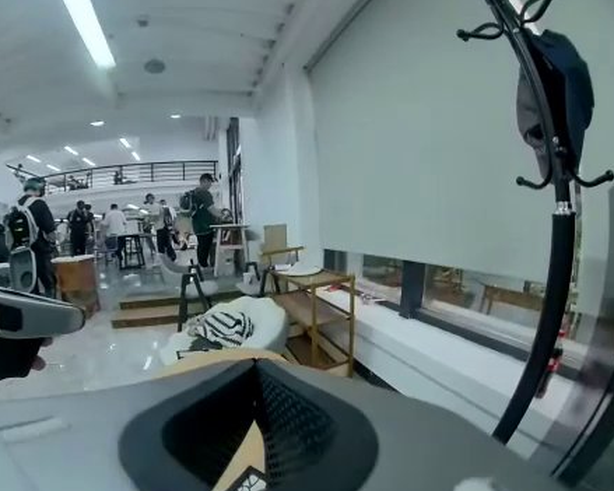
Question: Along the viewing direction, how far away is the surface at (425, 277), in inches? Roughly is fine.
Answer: 49 inches.

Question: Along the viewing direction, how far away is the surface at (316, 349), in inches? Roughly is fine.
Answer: 40 inches.

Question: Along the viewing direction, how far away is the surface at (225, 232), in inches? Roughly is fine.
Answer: 115 inches.

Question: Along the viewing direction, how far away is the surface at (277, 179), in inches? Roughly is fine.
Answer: 90 inches.

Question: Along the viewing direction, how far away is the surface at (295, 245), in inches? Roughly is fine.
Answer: 80 inches.

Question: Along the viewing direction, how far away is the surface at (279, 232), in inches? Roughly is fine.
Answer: 92 inches.

